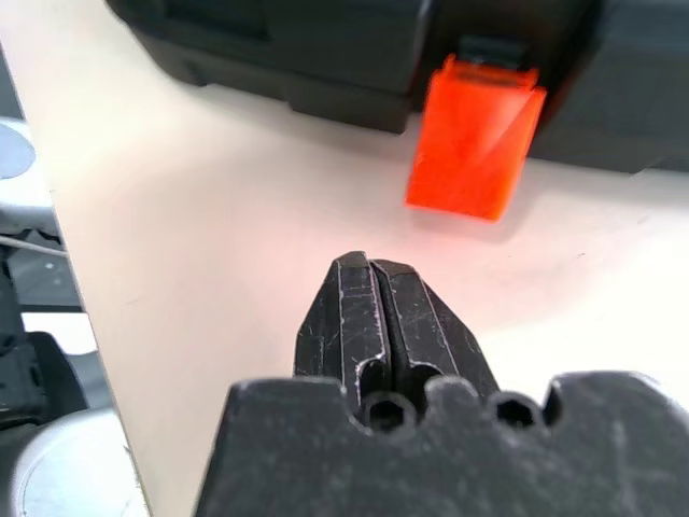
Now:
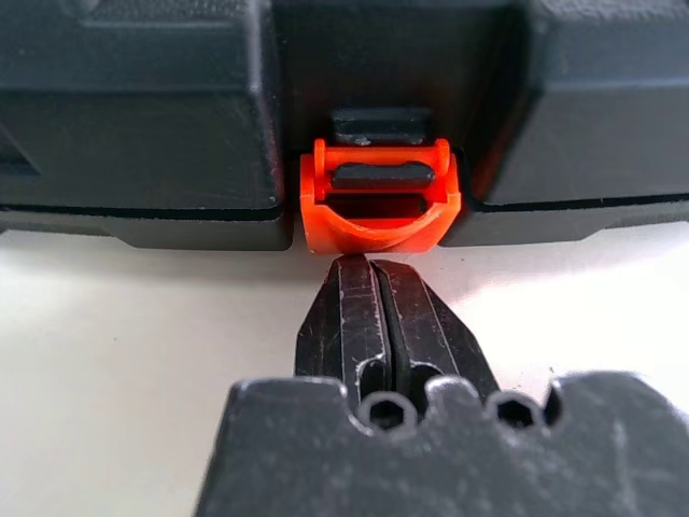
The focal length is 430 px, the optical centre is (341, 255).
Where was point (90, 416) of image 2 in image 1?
[308, 194]
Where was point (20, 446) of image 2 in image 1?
[264, 208]
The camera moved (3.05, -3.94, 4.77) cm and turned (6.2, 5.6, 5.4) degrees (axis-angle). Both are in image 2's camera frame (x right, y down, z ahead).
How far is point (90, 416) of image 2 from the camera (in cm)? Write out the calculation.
Match in image 1: (308, 194)
Lens distortion: small
Corrected for the turn = (308, 194) rotated by (-6.2, -5.6, -5.4) degrees = (262, 246)
Parallax in x = 262 - 90 = 172 px
Pixels from centre = 262 - 341 = -79 px
Depth = (focal length * move right - pixels from centre * move ahead) / parallax = (430 * 3.05 - (-79) * 4.77) / 172 = (1311.5 - (-376.83)) / 172 = 1688.33 / 172 = 9.8 cm
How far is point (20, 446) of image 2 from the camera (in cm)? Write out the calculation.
Match in image 1: (264, 208)
Lens distortion: small
Corrected for the turn = (264, 208) rotated by (-6.2, -5.6, -5.4) degrees = (218, 264)
Parallax in x = 218 - 20 = 198 px
Pixels from centre = 218 - 341 = -123 px
Depth = (focal length * move right - pixels from centre * move ahead) / parallax = (430 * 3.05 - (-123) * 4.77) / 198 = (1311.5 - (-586.71)) / 198 = 1898.21 / 198 = 9.6 cm
